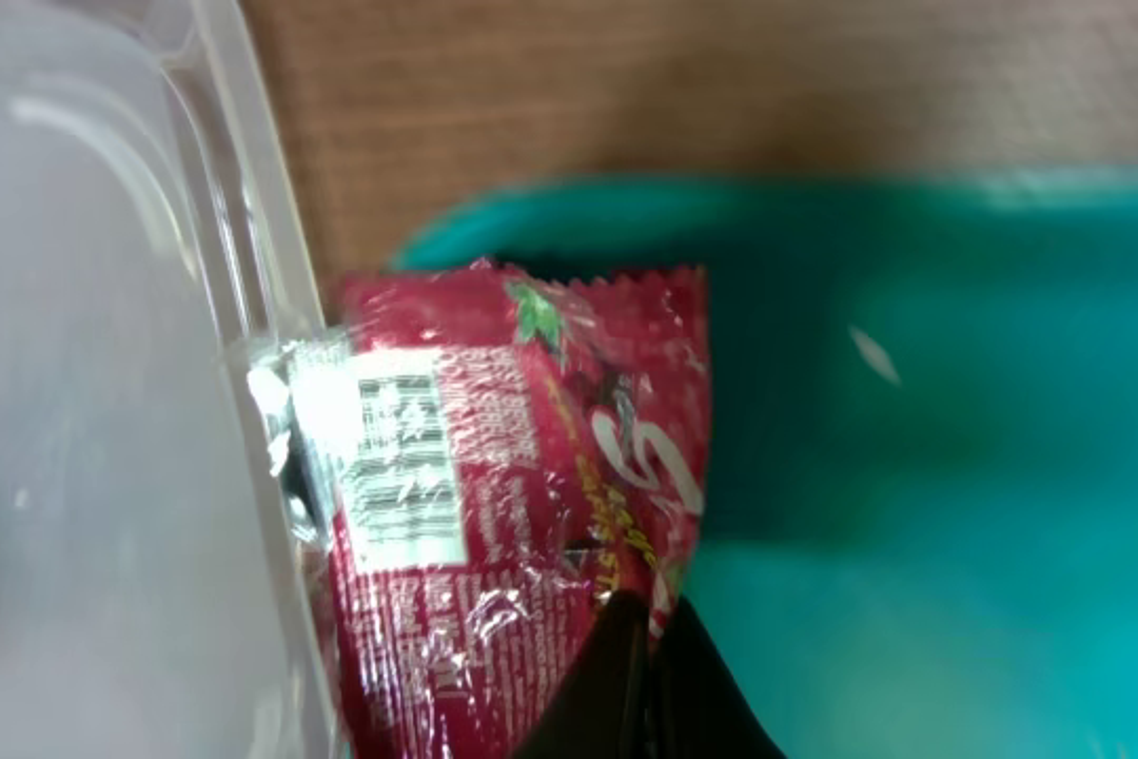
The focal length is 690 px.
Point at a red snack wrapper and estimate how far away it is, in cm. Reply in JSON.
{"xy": [519, 475], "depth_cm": 9.1}
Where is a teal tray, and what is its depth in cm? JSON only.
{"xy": [1008, 576], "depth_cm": 9.9}
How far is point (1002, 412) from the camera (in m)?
0.094
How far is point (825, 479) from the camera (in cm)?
10.4
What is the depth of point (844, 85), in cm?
9.4
